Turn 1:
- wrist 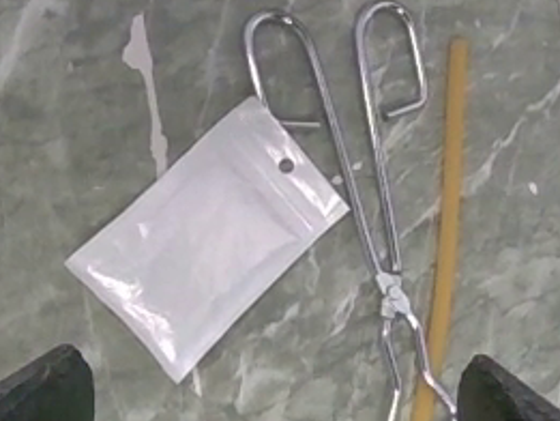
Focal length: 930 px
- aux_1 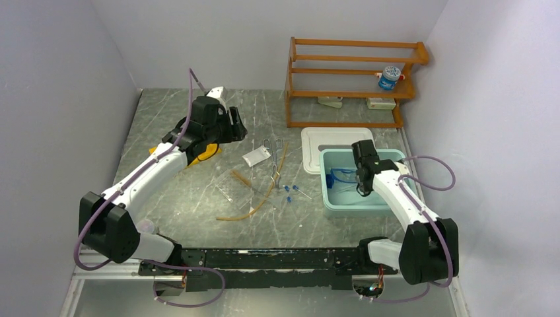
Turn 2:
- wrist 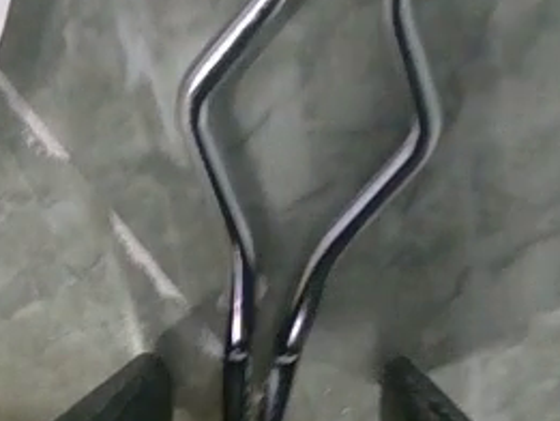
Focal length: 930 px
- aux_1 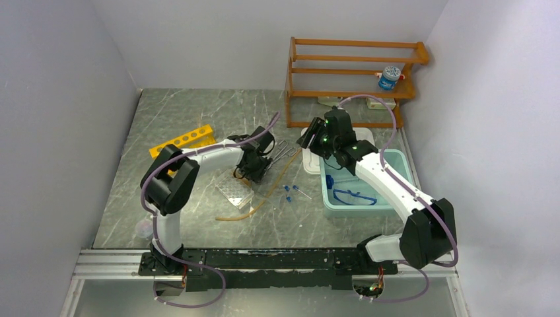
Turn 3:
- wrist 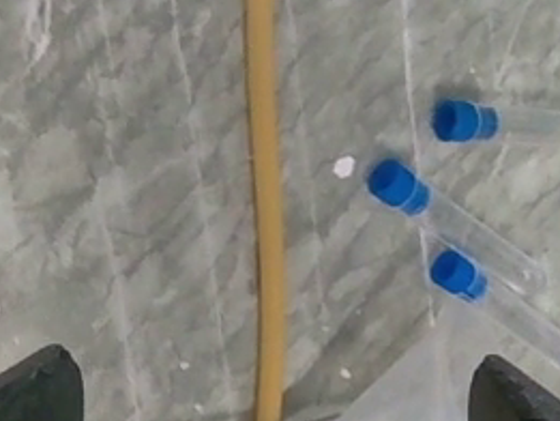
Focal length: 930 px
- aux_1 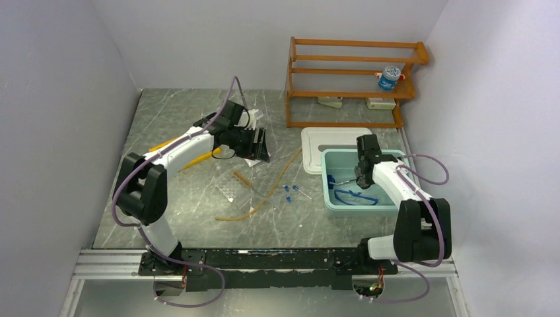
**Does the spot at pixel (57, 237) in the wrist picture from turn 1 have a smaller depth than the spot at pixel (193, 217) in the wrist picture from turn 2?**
no

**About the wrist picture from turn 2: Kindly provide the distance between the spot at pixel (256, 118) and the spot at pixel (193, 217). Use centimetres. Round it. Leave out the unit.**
2

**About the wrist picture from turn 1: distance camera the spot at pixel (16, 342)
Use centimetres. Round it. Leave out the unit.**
33

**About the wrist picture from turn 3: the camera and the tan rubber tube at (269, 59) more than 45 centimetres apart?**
no

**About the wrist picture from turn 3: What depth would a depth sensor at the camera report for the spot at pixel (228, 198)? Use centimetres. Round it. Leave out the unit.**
27

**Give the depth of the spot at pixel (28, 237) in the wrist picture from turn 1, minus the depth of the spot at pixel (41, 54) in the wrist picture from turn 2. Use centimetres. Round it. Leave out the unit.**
21

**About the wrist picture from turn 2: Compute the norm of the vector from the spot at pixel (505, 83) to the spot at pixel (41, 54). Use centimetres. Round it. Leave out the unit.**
6

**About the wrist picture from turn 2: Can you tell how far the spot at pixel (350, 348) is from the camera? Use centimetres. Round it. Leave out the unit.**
15

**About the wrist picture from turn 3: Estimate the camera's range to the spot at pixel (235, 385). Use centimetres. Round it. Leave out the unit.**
28

